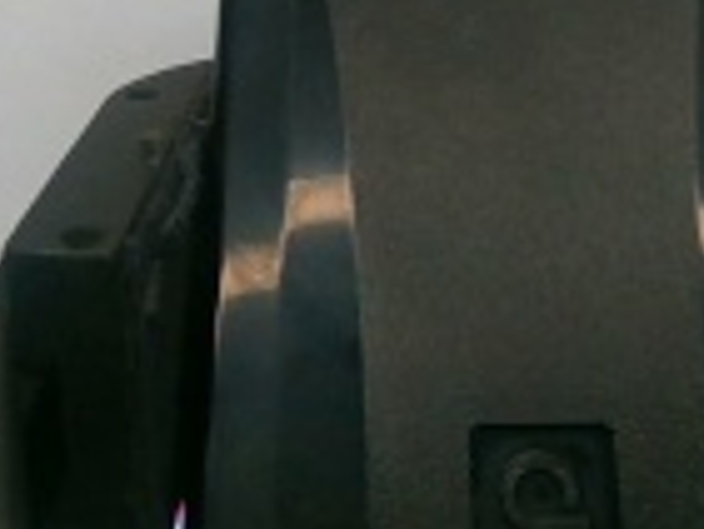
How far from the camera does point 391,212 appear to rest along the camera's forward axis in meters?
0.08

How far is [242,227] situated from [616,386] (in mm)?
28

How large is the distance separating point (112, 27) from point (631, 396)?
12.7 centimetres

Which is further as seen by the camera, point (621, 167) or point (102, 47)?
point (102, 47)

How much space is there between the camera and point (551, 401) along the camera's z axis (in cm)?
7.2

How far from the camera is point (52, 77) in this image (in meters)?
0.17

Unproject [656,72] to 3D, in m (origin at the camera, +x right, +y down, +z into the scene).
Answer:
(0.023, -0.015, 0.081)

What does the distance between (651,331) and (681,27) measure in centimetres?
2.5

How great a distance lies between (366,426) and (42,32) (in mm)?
124

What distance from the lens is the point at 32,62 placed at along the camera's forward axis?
17.1 cm

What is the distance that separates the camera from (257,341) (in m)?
0.07

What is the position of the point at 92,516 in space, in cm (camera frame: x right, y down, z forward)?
(-1.7, 1.6, 7.2)

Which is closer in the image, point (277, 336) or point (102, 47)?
point (277, 336)

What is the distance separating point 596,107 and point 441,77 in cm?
1.2

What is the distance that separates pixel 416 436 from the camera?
7.1cm

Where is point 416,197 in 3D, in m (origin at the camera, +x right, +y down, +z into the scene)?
(0.005, -0.005, 0.077)

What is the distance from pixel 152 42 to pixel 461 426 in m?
0.12

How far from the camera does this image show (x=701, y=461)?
2.79 inches

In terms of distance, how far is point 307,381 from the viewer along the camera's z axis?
2.87 inches

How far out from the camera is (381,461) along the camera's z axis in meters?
0.07
